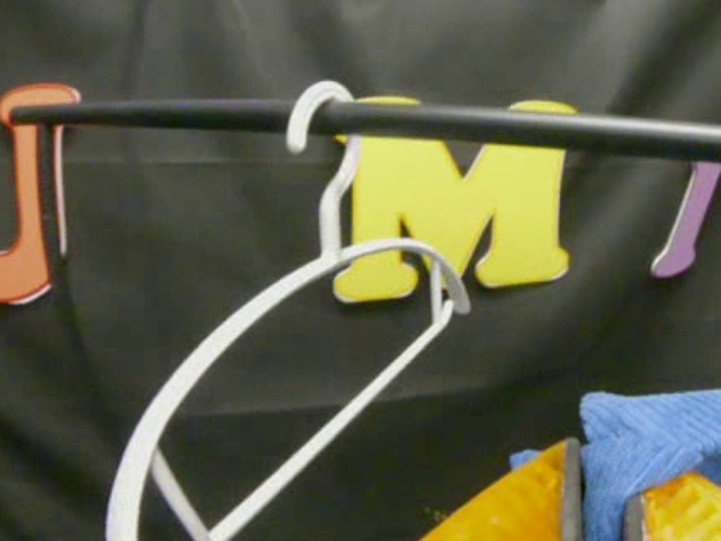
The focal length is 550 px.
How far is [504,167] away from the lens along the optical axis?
0.65 metres

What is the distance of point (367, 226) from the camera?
2.108 ft

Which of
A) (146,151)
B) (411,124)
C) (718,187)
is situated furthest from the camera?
(718,187)

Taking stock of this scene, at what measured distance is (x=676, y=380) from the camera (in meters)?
0.81

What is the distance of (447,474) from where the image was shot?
0.79 metres

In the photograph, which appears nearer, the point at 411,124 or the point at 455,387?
the point at 411,124

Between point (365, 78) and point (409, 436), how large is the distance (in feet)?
1.75

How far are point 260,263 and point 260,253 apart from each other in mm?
14

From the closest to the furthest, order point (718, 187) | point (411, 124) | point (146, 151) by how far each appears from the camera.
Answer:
point (411, 124) → point (146, 151) → point (718, 187)

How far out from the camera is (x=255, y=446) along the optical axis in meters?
0.70

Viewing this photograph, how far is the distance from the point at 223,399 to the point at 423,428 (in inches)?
10.92

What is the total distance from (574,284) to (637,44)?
15.83 inches

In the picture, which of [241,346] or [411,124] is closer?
[411,124]

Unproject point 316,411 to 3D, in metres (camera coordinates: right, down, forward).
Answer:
(-0.070, 0.204, 0.698)

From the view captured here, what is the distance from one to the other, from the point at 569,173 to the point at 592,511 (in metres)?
0.64

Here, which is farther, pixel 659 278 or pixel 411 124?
pixel 659 278

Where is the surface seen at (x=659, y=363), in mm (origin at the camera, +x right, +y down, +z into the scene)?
(479, 190, 792)

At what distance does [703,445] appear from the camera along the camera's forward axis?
0.372 ft

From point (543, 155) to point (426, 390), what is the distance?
38.7 cm

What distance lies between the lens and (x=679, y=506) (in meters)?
0.09

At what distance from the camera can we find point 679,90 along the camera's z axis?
66.5 centimetres

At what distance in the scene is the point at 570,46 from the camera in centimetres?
63.7

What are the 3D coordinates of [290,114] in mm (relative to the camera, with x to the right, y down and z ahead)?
(-35, -74, 232)
